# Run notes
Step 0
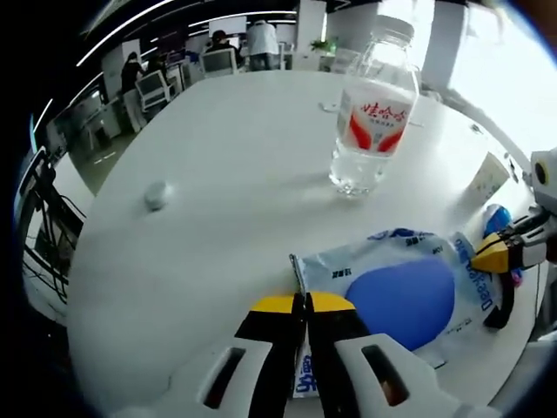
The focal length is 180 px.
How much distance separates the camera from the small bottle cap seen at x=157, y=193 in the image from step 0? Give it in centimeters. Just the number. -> 16
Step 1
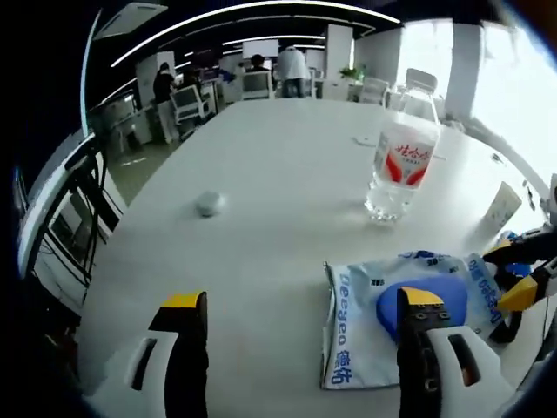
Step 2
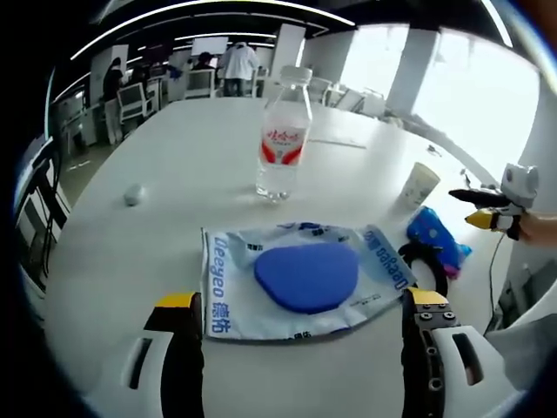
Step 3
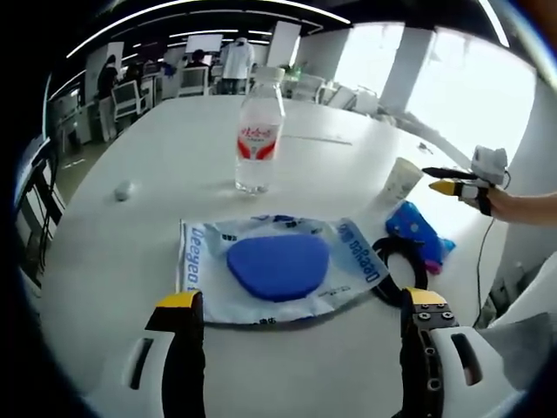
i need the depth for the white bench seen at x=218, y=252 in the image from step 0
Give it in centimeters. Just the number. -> 14
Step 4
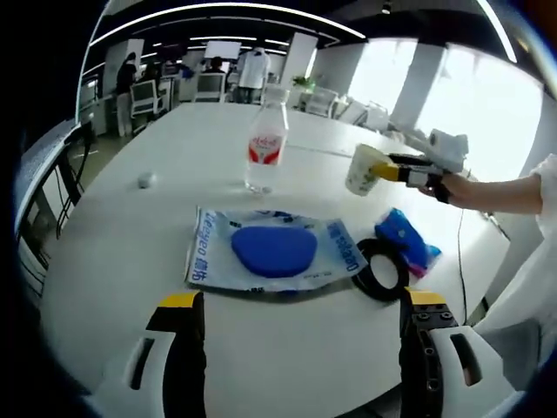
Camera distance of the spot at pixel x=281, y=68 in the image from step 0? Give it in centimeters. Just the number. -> 215
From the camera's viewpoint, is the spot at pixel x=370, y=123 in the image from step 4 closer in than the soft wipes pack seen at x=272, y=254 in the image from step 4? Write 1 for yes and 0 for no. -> 0
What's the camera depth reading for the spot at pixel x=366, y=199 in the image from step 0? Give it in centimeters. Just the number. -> 19
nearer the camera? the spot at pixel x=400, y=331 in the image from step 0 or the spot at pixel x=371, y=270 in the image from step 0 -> spot at pixel x=400, y=331 in the image from step 0
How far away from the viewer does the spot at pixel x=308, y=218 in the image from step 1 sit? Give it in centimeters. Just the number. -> 22
